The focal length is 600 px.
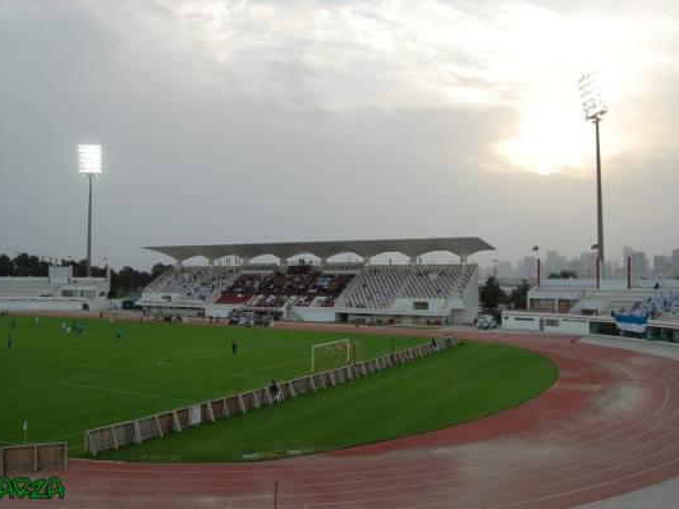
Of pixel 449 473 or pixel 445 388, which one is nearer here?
pixel 449 473

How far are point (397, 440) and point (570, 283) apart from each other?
4786 cm

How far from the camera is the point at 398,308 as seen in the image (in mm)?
63646

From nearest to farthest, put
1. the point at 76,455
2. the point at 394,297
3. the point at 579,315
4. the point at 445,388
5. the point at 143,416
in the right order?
the point at 76,455 → the point at 143,416 → the point at 445,388 → the point at 579,315 → the point at 394,297

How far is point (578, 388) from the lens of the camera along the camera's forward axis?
88.4ft

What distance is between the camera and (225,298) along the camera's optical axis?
76710 millimetres

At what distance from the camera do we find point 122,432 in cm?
1765

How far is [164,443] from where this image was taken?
59.5 feet

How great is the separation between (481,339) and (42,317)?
50481 millimetres

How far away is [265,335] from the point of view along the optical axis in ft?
163

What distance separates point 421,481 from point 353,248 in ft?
191

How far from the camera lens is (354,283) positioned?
7173 cm

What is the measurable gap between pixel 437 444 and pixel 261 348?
947 inches

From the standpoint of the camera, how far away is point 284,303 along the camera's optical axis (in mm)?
71002

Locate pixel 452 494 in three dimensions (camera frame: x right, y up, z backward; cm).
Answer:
(261, -557, -1395)

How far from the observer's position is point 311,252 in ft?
251

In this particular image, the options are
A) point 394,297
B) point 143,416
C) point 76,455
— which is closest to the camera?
point 76,455

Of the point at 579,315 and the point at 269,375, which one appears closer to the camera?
the point at 269,375

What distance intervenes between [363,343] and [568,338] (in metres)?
16.5

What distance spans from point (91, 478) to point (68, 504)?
1506mm

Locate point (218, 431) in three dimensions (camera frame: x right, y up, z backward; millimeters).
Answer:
(-3882, -5669, -19353)

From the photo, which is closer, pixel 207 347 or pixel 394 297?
pixel 207 347

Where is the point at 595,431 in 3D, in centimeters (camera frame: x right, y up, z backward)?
(827, -573, -1934)
